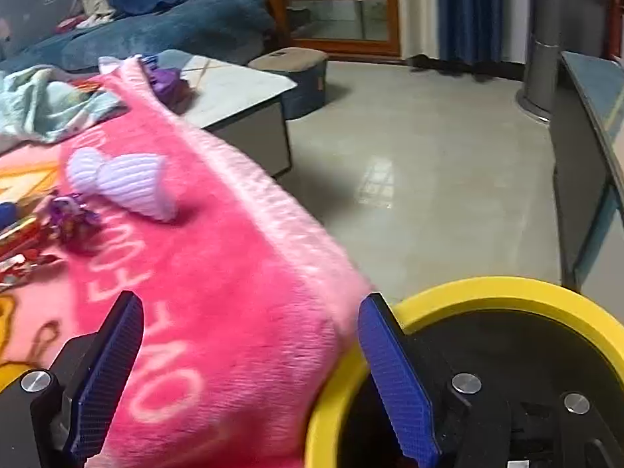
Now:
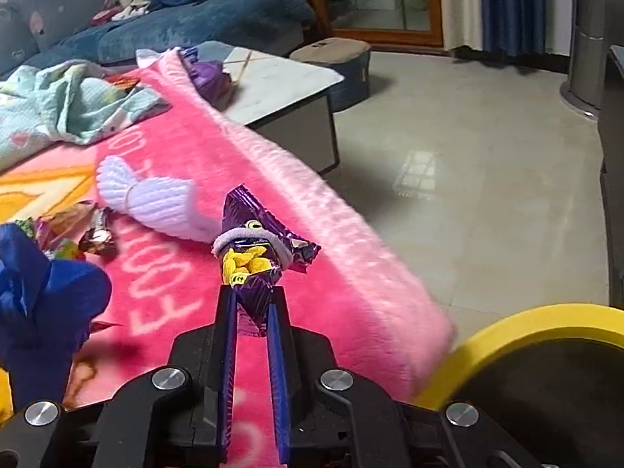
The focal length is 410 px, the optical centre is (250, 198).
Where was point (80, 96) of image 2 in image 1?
[46, 98]
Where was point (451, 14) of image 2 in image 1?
[409, 24]
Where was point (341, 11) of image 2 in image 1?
[302, 22]
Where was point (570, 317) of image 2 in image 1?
[495, 288]
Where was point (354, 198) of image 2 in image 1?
[309, 201]
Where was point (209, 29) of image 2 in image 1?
[170, 38]
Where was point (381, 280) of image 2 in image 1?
[307, 250]
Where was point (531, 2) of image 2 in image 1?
[487, 12]
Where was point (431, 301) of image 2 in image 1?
[352, 267]
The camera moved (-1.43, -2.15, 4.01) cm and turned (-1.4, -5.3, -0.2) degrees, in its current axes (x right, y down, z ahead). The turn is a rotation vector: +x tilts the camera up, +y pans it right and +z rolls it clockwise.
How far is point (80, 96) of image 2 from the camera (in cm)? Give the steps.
Same point in image 1: (46, 98)
Lens distortion: too large to triangulate
Estimated depth ≈ 55.6 cm
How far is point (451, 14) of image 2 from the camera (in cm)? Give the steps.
Same point in image 1: (409, 24)
Lens distortion: too large to triangulate
Estimated depth ≈ 165.1 cm
